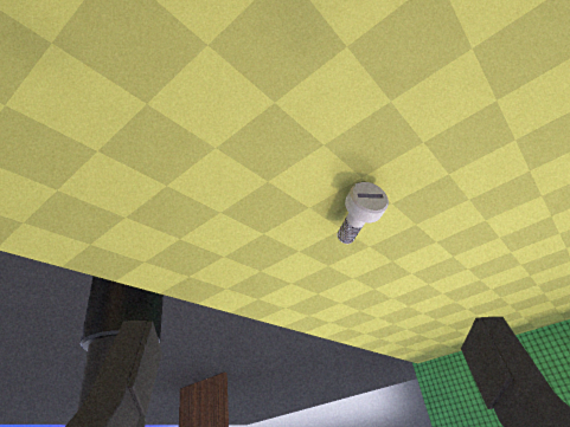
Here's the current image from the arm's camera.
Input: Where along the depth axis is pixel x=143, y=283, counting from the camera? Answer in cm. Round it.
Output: 39
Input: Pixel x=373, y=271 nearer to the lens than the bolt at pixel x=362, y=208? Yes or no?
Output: No.
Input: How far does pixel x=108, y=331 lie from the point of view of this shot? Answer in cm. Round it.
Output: 43
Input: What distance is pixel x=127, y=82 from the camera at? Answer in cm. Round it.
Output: 20
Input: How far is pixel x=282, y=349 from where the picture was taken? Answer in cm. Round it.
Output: 282
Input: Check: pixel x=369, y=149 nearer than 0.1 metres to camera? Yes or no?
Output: No.
